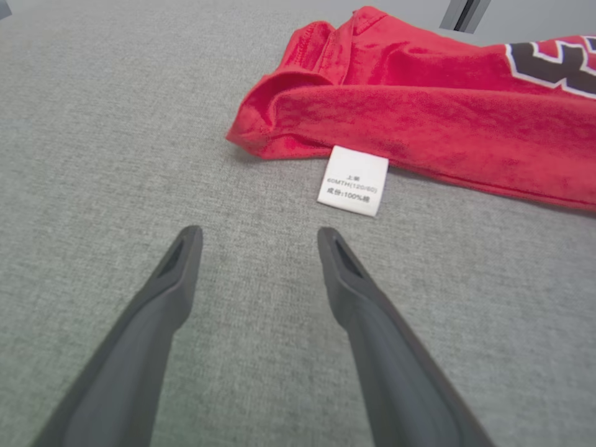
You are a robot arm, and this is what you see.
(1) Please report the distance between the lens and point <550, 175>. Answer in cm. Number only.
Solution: 14.9
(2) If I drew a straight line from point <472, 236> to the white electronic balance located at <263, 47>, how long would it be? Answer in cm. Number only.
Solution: not in the image
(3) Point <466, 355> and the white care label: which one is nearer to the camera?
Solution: point <466, 355>
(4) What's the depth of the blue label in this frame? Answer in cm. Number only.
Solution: no blue label in this image
